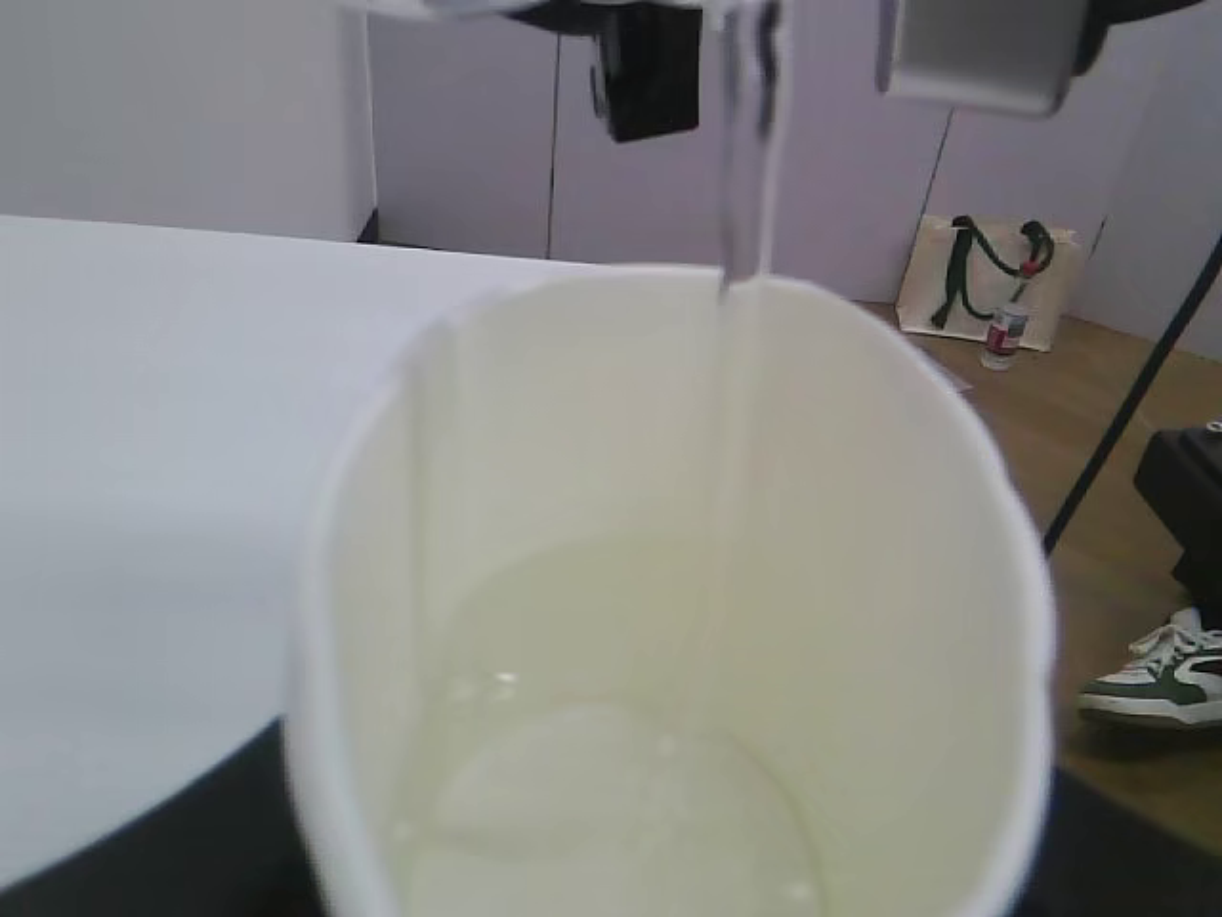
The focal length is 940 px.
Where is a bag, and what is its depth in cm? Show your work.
Pixel: (965, 268)
Edges: (907, 268), (1069, 290)
Size in the image = sqrt((1069 - 907)**2 + (290 - 268)**2) = 163 px
Physical size ~ 36.8 cm
Depth = focal length * physical size / size in the image = 940 * 36.8 / 163 = 212.2 cm
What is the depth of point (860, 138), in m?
2.00
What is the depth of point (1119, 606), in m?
1.42
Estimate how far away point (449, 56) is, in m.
1.79
